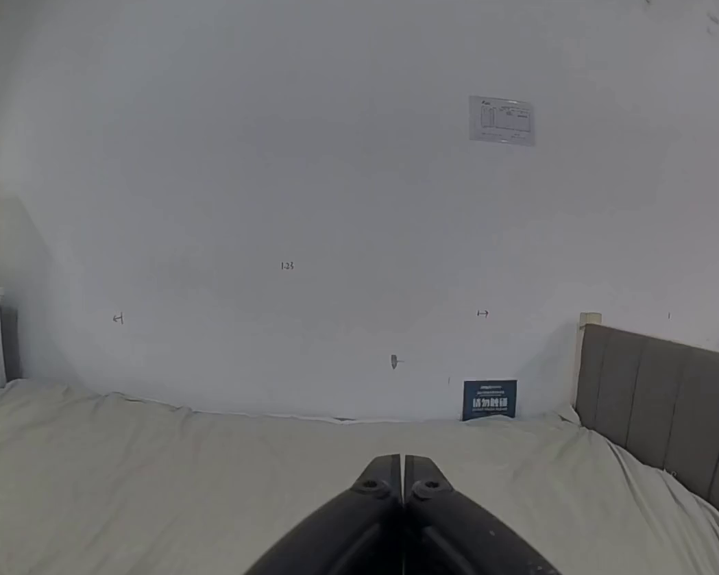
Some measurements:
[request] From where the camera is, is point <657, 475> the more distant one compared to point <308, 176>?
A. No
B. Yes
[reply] A. No
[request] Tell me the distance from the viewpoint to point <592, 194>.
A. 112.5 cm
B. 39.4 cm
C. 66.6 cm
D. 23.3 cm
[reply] A. 112.5 cm
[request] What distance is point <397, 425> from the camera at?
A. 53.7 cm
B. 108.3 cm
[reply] B. 108.3 cm
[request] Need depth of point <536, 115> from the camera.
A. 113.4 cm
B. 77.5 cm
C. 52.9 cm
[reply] A. 113.4 cm
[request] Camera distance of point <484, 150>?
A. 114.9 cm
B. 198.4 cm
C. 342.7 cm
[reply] A. 114.9 cm
